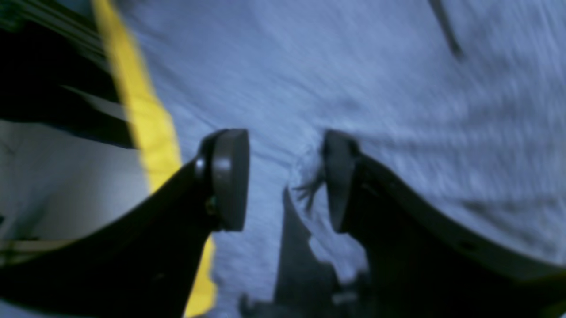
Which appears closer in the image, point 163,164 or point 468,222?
point 468,222

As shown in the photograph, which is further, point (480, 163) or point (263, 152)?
point (263, 152)

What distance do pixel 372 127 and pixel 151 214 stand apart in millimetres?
155

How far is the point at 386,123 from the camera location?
0.571 ft

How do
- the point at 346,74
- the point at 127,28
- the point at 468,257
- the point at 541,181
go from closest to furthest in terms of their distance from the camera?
the point at 468,257, the point at 541,181, the point at 346,74, the point at 127,28

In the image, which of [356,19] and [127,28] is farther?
[127,28]

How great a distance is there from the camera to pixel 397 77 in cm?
17.6

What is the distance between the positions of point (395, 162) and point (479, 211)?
0.182ft

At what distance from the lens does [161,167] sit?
0.254 metres

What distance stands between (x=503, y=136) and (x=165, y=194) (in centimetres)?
18.7

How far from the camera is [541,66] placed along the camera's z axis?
0.144 meters

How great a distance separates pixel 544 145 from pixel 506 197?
3.6 centimetres

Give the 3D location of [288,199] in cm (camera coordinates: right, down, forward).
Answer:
(0.3, 3.2, 19.3)

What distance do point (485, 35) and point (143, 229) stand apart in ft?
0.720

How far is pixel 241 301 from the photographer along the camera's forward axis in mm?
192

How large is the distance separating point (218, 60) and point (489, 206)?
0.249m

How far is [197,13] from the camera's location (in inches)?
10.43

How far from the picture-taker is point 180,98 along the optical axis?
0.257m

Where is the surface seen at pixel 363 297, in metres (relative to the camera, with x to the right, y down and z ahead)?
(0.052, 0.091, 0.159)

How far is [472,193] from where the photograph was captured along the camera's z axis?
0.148 m

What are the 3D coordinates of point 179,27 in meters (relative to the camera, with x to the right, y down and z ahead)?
(-0.119, -0.150, 0.274)

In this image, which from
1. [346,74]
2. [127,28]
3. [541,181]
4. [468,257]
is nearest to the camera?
[468,257]

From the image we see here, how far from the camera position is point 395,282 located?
2.87 inches
